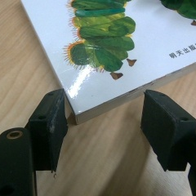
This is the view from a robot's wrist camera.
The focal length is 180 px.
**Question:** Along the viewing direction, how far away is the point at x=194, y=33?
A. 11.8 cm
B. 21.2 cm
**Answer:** A

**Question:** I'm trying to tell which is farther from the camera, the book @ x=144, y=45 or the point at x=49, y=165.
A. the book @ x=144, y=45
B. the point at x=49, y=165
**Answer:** A

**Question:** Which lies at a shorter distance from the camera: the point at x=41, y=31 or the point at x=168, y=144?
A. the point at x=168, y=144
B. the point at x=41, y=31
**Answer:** A

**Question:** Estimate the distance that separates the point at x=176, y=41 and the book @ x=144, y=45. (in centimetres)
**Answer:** 2.1 cm

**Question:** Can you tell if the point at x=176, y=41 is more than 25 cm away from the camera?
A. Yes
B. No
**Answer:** B

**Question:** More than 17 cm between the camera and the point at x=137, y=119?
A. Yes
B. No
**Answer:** B

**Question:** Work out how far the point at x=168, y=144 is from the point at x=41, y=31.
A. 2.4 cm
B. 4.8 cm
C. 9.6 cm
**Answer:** C

